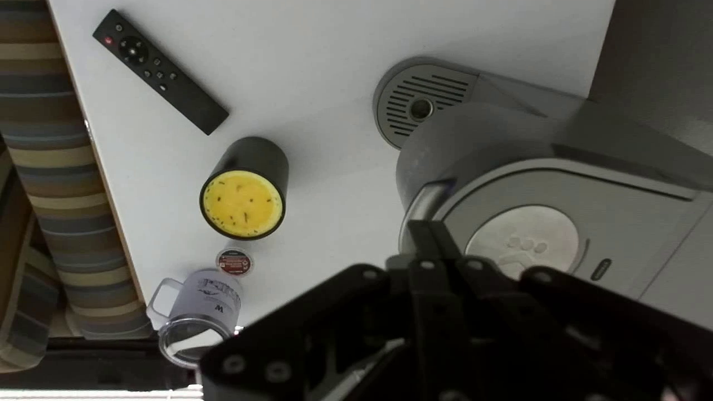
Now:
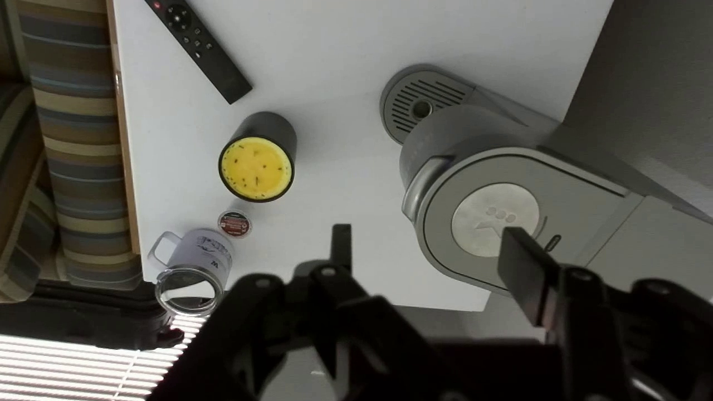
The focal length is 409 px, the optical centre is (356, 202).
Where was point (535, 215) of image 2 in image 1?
[572, 240]
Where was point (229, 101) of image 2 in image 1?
[206, 132]
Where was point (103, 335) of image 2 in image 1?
[133, 378]
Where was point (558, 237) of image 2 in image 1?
[607, 262]
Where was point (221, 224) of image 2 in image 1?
[221, 264]
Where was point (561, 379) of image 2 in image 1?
on the gripper
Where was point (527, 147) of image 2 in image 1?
[550, 156]
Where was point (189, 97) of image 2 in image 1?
[163, 134]
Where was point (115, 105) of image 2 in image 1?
[92, 152]
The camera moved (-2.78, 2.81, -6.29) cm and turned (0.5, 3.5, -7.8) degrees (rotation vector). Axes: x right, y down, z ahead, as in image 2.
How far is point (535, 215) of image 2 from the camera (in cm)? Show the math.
Match in image 1: (572, 240)
Lens distortion: small
Corrected for the turn = (572, 240) rotated by (-0.5, -3.5, 7.8) degrees = (534, 269)
Parallax in y = 269 - 215 = 54 px
Pixels from centre = 269 - 202 = 67 px
Depth = (focal length × move down - pixels from centre × move ahead) / parallax = (409 × 2.81 - 67 × (-6.29)) / 54 = (1149.29 - (-421.43)) / 54 = 1570.72 / 54 = 29.1 cm
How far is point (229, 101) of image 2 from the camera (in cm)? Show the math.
Match in image 1: (206, 132)
Lens distortion: small
Corrected for the turn = (206, 132) rotated by (-0.5, -3.5, 7.8) degrees = (188, 112)
Parallax in x = 188 - 229 = -41 px
Pixels from centre = 188 - 356 = -168 px
Depth = (focal length × move right - pixels from centre × move ahead) / parallax = (409 × (-2.78) - (-168) × (-6.29)) / (-41) = (-1137.02 - 1056.72) / (-41) = -2193.74 / (-41) = 53.5 cm
